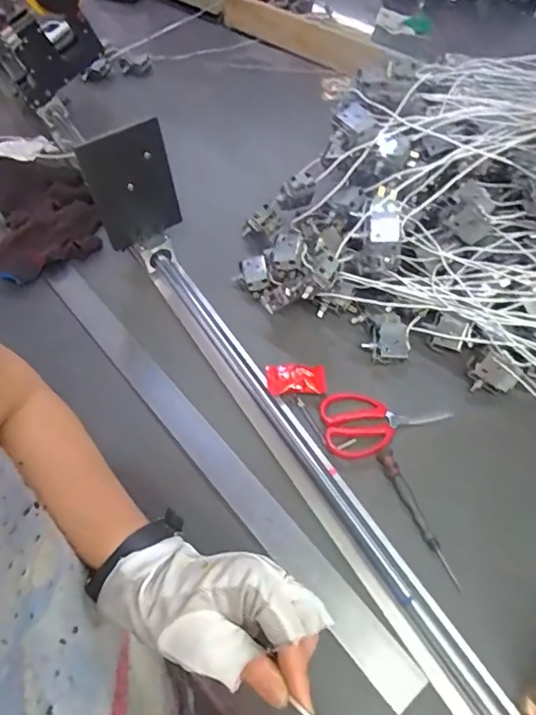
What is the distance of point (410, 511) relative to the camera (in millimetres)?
511

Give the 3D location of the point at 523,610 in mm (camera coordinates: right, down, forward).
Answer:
(231, 230, 474)

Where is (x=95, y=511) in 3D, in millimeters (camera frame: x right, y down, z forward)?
(-117, 105, 356)

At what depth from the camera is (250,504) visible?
1.727 feet

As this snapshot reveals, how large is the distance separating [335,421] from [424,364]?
135 millimetres

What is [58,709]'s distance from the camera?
0.289 metres

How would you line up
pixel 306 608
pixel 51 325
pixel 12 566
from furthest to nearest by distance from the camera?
pixel 51 325
pixel 306 608
pixel 12 566

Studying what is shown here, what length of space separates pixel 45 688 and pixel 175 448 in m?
0.288

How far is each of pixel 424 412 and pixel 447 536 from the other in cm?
13.2

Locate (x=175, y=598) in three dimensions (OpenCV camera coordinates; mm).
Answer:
(-54, 140, 305)

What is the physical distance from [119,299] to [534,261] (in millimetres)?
505

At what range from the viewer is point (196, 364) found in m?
0.627

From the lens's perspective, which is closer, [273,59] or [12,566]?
[12,566]

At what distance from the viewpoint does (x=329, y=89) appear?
25.53 inches

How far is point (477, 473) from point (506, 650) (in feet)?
0.531

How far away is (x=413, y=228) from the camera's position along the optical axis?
2.030 feet

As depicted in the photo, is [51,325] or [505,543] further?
[51,325]

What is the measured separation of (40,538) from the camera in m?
0.306

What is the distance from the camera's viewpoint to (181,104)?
101.1cm

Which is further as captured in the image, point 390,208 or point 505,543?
point 390,208

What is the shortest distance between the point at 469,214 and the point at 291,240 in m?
0.206

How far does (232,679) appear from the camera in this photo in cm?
28.4

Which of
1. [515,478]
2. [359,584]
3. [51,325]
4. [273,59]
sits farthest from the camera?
[273,59]
